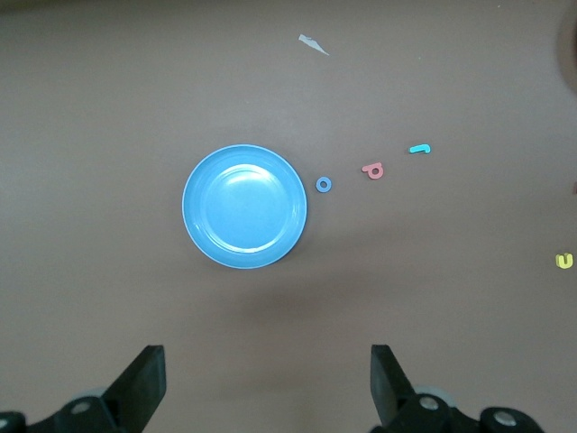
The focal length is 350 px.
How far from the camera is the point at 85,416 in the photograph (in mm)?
99

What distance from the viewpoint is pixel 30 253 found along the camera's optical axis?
1.921 ft

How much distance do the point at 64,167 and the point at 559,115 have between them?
0.812 meters

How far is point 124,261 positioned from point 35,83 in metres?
0.315

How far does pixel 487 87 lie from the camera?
0.556 meters

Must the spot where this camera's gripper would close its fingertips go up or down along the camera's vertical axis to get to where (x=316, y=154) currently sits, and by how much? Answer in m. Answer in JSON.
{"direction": "up", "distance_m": 0.169}

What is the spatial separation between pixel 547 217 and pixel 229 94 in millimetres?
567

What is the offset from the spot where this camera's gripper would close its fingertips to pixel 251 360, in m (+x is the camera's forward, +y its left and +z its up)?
(0.447, 0.059, -0.183)

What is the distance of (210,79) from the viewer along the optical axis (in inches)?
21.75

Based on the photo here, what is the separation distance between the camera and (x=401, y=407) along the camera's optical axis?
0.363 feet

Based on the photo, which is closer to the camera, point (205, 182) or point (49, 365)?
point (205, 182)

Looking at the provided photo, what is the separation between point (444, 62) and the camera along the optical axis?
1.807ft

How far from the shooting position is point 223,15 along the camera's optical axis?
21.28 inches

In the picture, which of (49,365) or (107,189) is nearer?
(107,189)

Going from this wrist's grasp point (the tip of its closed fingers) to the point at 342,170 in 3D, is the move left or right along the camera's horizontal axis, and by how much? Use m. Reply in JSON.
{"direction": "right", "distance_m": 0.093}

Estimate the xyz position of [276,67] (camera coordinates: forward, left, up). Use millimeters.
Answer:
(551, 24, 242)

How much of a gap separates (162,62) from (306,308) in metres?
0.465

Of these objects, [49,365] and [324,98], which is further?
[49,365]

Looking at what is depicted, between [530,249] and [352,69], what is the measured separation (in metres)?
0.425

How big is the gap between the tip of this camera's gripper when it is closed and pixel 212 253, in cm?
42.2

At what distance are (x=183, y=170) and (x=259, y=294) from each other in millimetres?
241

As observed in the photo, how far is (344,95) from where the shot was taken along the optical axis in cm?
55.7

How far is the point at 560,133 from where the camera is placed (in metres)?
0.566

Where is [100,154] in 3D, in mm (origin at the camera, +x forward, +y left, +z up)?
(566, 311, 107)

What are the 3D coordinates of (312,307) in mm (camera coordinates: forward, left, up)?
(600, -36, -149)
